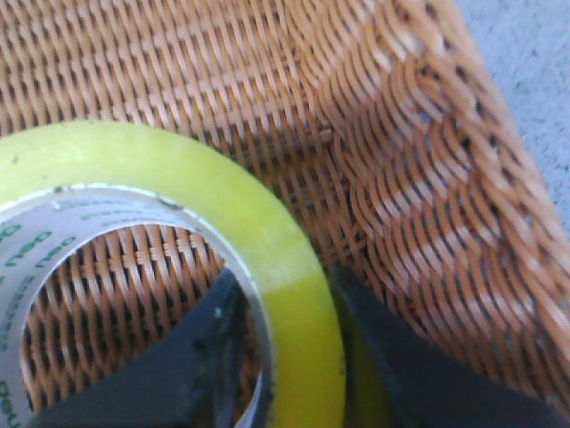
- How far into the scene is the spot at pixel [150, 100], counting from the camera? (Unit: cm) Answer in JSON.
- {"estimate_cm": 18.1}
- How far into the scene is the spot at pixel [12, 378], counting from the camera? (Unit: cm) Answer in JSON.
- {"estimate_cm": 13.8}
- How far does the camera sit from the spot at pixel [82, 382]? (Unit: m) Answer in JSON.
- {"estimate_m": 0.156}
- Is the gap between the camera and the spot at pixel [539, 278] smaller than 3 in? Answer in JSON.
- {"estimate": false}
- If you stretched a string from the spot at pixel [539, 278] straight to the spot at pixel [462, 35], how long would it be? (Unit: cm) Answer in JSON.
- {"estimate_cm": 6.9}
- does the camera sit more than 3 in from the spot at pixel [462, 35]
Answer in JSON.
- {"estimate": true}
